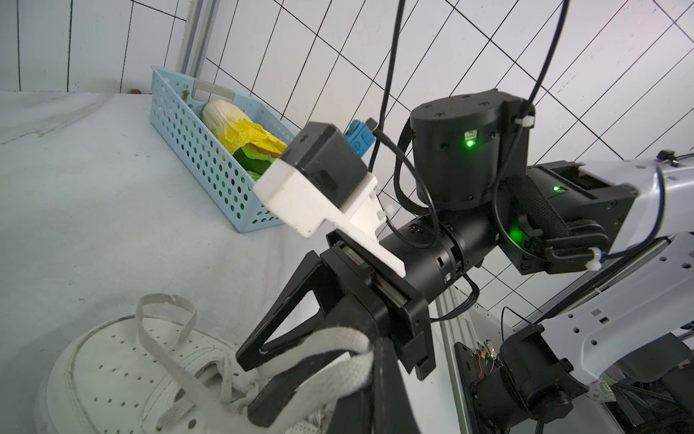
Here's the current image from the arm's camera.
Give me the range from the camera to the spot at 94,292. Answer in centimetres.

20.2 centimetres

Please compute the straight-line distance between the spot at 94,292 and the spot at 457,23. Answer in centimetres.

59.5 centimetres

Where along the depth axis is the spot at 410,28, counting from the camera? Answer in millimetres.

447 millimetres

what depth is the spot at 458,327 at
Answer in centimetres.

49.5 centimetres

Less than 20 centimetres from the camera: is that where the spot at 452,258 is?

yes

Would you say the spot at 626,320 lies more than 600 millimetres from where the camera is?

no

